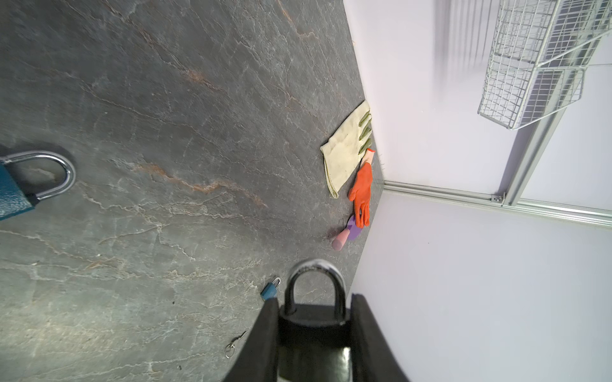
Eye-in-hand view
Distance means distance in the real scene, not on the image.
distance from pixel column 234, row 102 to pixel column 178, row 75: 0.07 metres
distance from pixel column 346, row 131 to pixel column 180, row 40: 0.36 metres
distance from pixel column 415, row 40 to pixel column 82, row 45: 0.55 metres
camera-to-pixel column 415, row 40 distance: 0.47 metres
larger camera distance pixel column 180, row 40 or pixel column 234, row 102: Pixel column 234, row 102
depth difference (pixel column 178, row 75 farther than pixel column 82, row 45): 0.05 metres
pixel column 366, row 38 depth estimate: 0.50 metres
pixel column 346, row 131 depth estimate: 0.50 metres
